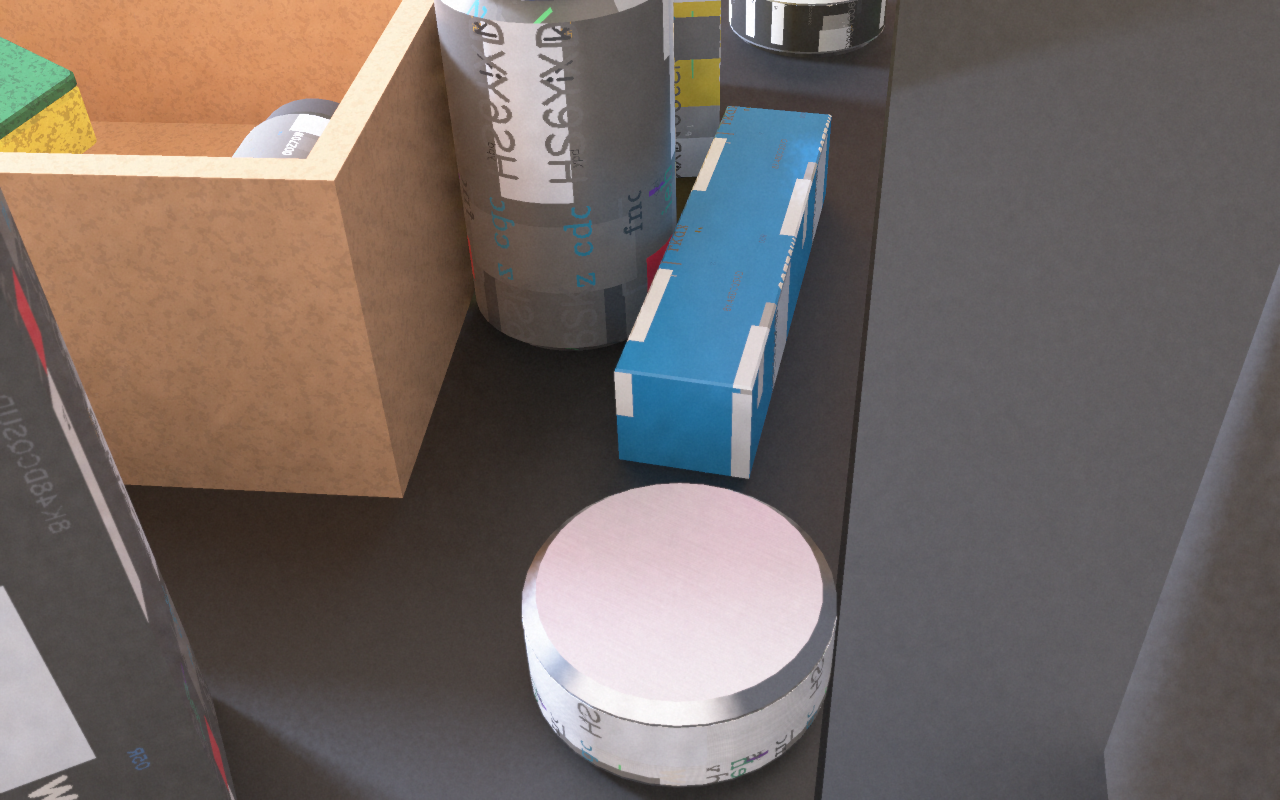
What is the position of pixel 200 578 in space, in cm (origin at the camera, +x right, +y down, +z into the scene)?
(-13.7, 5.6, 38.8)

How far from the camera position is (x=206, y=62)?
593mm

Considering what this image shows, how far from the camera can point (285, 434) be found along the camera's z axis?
15.70 inches

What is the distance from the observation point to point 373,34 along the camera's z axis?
57.5cm

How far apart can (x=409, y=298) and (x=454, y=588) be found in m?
0.10

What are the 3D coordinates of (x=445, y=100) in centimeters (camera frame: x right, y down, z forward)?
(-7.0, -10.8, 44.6)

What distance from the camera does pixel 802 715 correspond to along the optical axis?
12.77 inches

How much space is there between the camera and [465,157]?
0.43 m

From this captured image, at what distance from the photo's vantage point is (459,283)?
18.80 inches

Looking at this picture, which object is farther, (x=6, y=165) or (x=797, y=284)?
(x=797, y=284)

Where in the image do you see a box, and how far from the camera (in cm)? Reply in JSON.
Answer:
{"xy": [724, 297], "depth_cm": 42.5}

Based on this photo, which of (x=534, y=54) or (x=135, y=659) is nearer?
(x=135, y=659)

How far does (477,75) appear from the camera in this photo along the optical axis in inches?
15.76

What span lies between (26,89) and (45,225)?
13.7 cm

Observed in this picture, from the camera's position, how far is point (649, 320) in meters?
0.42

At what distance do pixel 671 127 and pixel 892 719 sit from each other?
857 mm

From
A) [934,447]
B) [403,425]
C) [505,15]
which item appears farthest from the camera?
[934,447]

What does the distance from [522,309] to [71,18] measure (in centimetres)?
29.8
